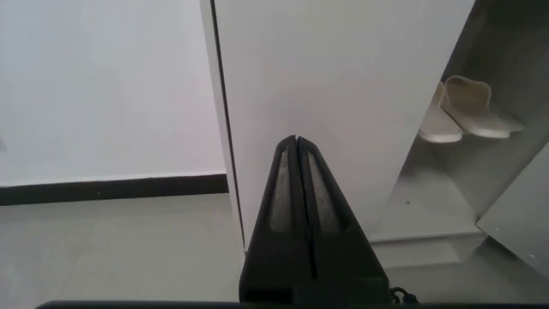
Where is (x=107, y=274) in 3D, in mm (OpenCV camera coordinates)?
(-374, 264, 628)

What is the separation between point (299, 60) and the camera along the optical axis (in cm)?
26.8

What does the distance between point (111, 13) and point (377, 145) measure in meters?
0.48

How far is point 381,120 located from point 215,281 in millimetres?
496

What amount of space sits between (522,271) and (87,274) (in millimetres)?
996

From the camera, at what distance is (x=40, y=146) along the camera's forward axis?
63.7cm

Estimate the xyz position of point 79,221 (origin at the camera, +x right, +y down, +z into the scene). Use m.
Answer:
(-0.500, 0.165, 0.719)

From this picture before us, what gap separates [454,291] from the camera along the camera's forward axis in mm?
611

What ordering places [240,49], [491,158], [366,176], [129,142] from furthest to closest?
1. [129,142]
2. [491,158]
3. [366,176]
4. [240,49]

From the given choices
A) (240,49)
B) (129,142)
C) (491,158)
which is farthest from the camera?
(129,142)

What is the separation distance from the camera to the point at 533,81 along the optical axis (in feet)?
1.45

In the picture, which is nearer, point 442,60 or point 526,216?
point 442,60

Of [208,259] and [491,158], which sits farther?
[208,259]

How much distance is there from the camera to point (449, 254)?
649 mm

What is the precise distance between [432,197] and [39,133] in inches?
34.50

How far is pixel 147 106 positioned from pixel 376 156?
472 mm

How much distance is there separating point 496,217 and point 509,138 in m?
0.15

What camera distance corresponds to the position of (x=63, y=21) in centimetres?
47.5

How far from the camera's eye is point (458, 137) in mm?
410

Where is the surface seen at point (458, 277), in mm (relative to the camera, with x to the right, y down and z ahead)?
(420, 274, 632)

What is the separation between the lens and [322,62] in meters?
0.27

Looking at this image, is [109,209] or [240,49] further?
[109,209]

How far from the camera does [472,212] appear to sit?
581mm
